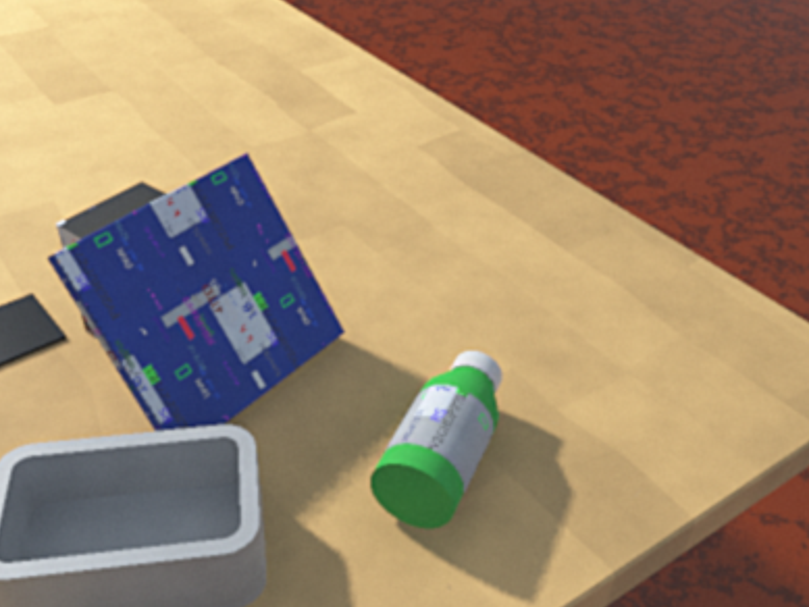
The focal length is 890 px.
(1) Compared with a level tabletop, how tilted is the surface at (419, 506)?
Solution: 90 degrees.
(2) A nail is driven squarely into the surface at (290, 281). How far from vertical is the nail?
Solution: 54 degrees.
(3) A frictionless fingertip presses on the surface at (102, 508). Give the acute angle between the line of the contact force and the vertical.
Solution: 1 degree.
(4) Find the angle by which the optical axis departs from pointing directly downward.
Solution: 52 degrees.
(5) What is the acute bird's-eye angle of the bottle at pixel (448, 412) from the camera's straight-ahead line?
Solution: 22 degrees.
